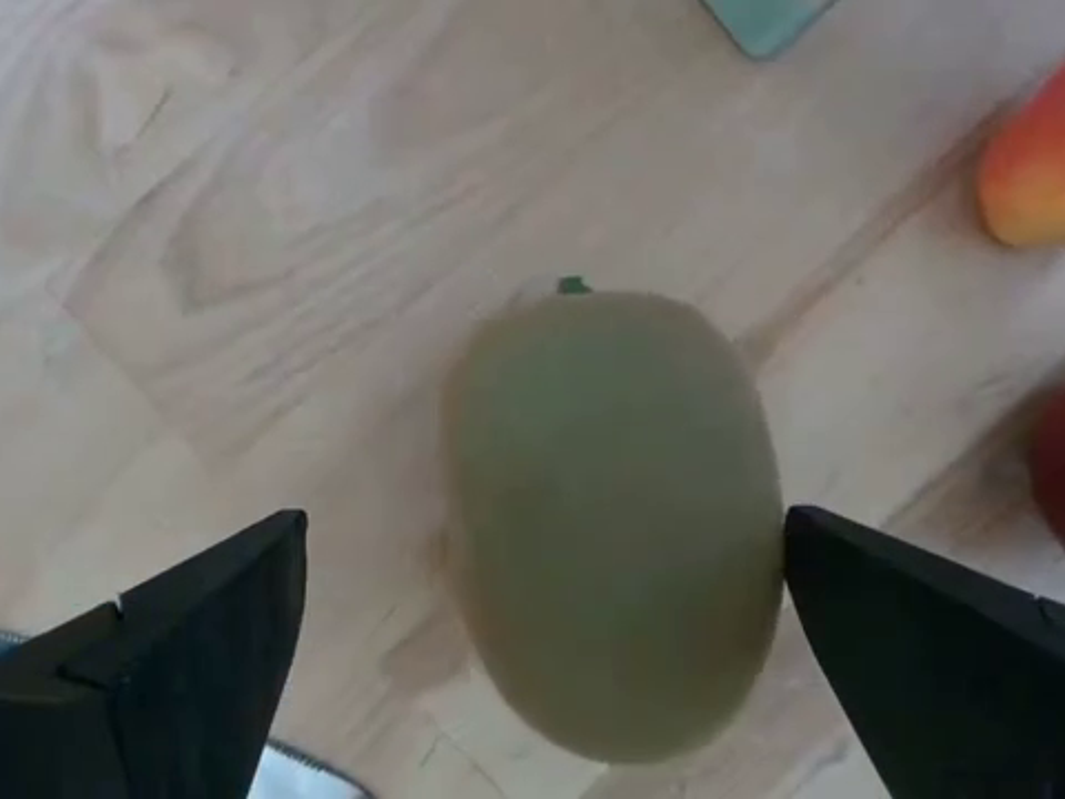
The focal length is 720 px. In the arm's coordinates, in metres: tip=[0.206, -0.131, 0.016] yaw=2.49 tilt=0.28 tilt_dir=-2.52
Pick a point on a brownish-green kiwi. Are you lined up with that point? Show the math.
Brownish-green kiwi: at (615, 522)
Going straight down, the gripper lands at: (541, 531)
Error right in the picture ~ 0.012 m
Error up in the picture ~ 0.001 m
Picture right, in the arm's axes = (cos(yaw), sin(yaw)) = (cos(2.49), sin(2.49)) = (-0.795, 0.606)
Picture up, in the arm's axes = (-sin(yaw), cos(yaw)) = (-0.606, -0.795)
Move = error right * picture right + error up * picture up = 0.012 * (-0.795, 0.606) + 0.001 * (-0.606, -0.795) = (-0.010, 0.006) m
Target = tip + move = (0.206, -0.131) + (-0.010, 0.006) = (0.196, -0.125) m
Length of the move = sqrt((-0.010)**2 + 0.006**2) = 0.012 m
Lined up (within 0.02 m)? 0.012 < 0.02, so yes
